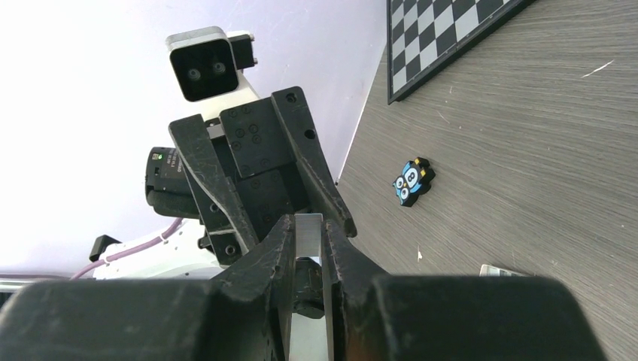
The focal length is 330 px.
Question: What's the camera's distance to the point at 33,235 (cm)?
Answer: 66.3 cm

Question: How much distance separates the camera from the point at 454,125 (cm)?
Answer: 45.3 cm

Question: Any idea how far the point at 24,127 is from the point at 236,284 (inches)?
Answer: 29.0 in

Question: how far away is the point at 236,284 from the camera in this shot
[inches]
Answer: 2.9 in

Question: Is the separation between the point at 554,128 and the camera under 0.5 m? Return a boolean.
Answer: True

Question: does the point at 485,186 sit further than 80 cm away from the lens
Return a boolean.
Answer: False

